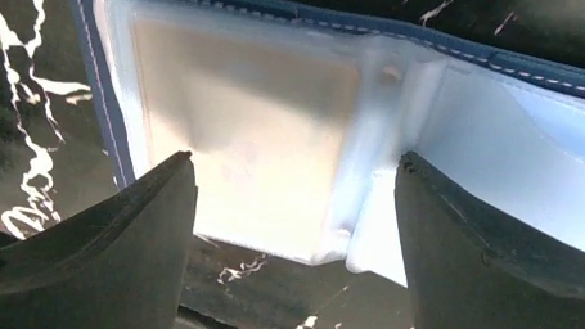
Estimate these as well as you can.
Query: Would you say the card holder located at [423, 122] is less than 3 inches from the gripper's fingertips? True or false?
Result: true
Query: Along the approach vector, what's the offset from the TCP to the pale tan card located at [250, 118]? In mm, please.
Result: 11 millimeters
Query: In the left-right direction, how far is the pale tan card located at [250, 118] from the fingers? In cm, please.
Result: left by 1 centimeter
